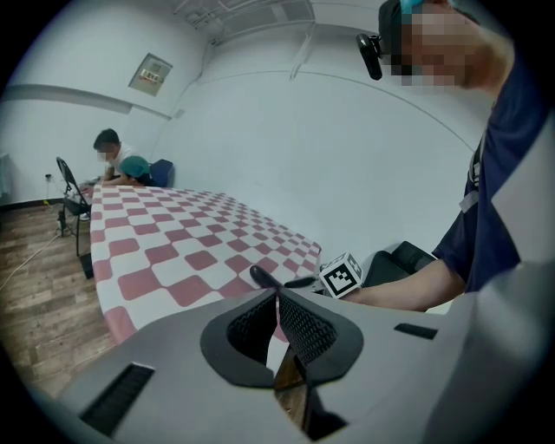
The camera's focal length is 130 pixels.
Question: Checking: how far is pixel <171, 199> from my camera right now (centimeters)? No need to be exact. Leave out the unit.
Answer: 61

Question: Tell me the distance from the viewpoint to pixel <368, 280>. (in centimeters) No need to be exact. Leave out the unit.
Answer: 73

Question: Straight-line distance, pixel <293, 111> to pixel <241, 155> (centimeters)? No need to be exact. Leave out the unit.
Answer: 60

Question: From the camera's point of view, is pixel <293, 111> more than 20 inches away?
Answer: yep

